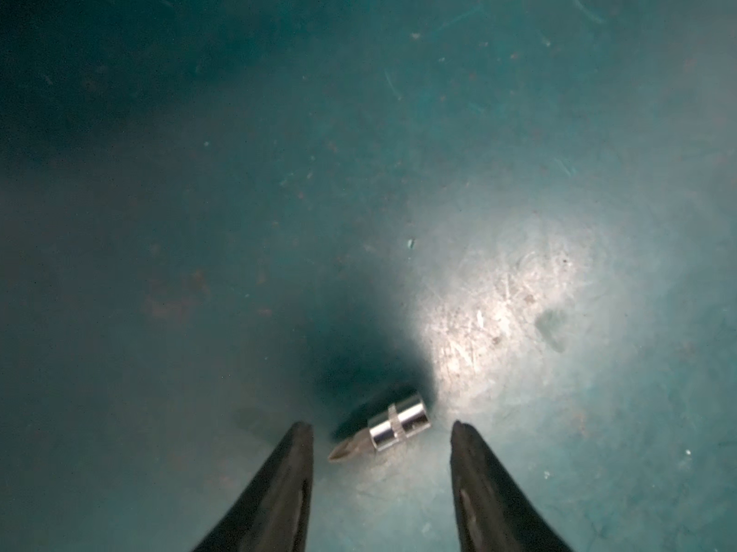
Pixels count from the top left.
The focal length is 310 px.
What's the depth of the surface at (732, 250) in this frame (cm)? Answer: 10.5 cm.
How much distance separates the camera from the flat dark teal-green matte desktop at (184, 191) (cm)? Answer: 9.7 cm.
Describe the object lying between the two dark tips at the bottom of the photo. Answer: A small shiny metal cylinder with a pointed tip
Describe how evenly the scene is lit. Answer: Unevenly, with a bright glare spot
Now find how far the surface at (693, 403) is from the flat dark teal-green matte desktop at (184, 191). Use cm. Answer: 19.4 cm.
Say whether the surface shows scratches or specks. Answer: Yes, it does
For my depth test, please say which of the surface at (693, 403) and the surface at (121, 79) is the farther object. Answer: The surface at (693, 403).
